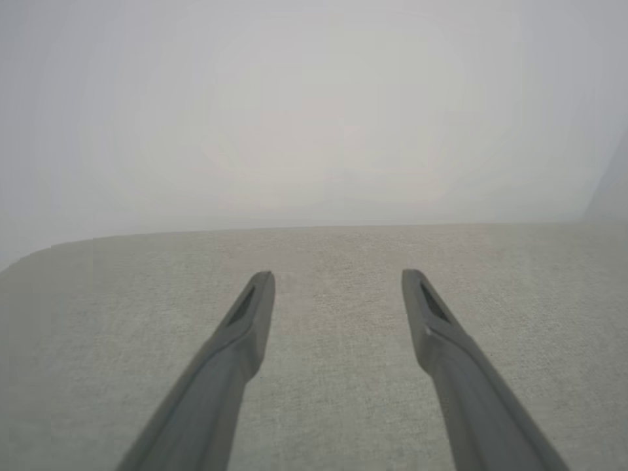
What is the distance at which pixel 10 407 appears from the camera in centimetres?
21.4

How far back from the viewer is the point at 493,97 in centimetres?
54.2

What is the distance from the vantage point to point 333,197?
617 mm

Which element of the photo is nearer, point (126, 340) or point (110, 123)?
point (126, 340)

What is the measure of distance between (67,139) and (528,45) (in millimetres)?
762

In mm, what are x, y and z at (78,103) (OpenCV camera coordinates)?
(-353, -198, 510)

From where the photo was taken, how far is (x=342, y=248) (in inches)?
14.79

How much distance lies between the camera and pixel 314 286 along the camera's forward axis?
1.016 ft

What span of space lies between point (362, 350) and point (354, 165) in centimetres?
41.3

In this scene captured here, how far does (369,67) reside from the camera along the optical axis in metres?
0.511

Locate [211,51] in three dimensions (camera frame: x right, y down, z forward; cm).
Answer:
(-14.8, -26.8, 48.8)

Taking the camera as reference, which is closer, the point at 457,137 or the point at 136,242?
the point at 136,242

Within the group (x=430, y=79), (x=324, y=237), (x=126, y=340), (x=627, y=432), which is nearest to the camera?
(x=627, y=432)

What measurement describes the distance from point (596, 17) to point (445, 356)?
71.8 cm

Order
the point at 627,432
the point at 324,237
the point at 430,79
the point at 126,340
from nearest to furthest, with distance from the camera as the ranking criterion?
1. the point at 627,432
2. the point at 126,340
3. the point at 324,237
4. the point at 430,79

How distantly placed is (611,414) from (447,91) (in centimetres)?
50.5

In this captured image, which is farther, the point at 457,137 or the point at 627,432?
the point at 457,137

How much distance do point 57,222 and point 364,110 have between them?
0.577 m

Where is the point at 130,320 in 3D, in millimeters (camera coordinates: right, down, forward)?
(-154, 72, 278)

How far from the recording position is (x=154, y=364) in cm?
23.8

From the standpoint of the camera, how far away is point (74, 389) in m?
0.223

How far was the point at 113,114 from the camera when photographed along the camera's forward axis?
52.2 cm

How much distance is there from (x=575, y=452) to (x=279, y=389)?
7.67 inches
